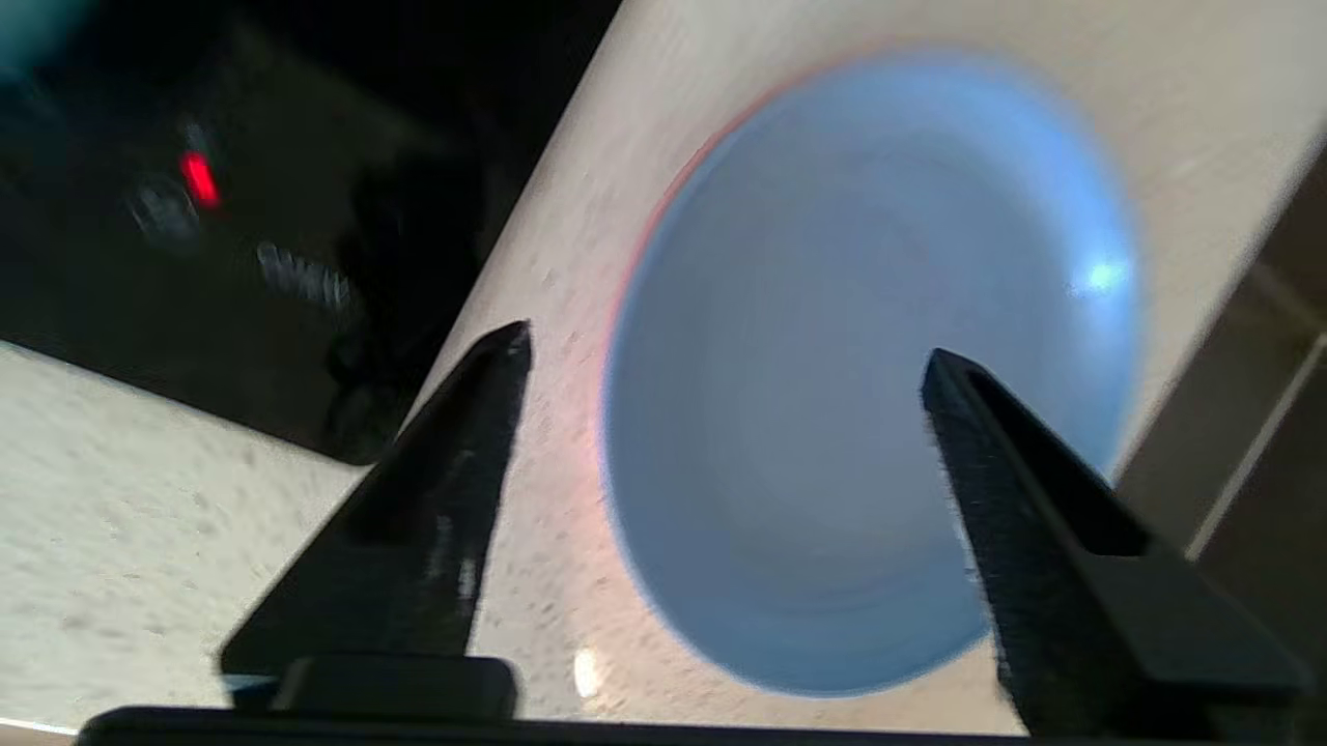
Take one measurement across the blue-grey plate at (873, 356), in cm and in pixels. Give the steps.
Physical size ≈ 20.9 cm
Edges: (673, 630), (1053, 111)
Apparent size = √((1053 - 673)² + (630 - 111)²) = 643 px
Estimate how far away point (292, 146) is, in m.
0.171
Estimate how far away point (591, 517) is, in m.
0.228
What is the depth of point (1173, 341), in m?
0.306
